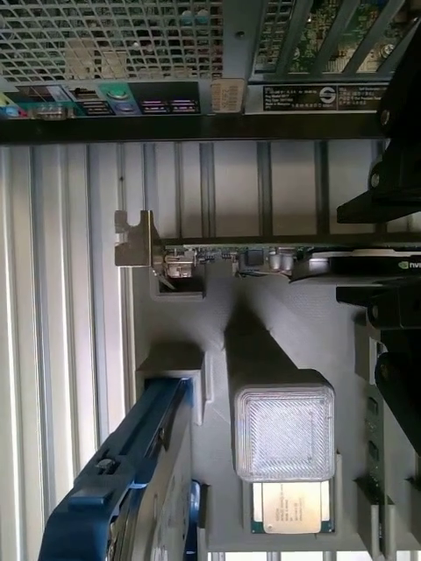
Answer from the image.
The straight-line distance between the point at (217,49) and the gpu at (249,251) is 4 inches.
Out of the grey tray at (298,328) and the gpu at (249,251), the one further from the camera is the grey tray.
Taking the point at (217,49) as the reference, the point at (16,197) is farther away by 3 inches.
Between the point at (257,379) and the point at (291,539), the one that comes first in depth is the point at (257,379).
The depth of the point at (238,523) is 9 inches.
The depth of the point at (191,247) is 6 inches.
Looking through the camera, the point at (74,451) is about 10 inches away.
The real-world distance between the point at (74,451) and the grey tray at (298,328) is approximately 7 inches.
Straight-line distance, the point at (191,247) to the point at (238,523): 8 inches.
